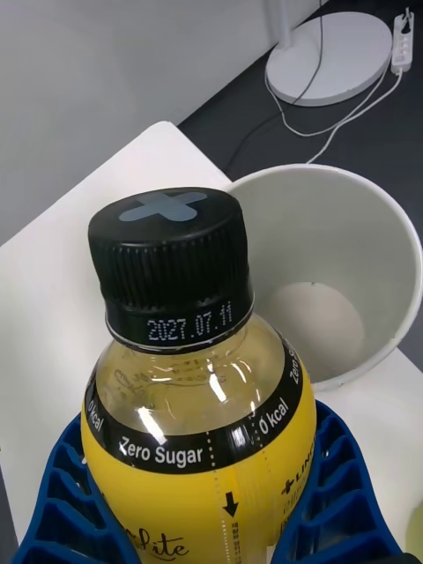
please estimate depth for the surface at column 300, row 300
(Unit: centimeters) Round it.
51 centimeters.
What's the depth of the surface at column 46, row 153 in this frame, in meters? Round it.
1.52 meters.
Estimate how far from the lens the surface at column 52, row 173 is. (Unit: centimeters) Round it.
160 centimeters.
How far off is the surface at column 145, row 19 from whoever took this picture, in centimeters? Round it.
139 centimeters.
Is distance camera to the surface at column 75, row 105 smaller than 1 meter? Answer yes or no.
No.
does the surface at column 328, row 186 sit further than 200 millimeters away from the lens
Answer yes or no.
Yes.
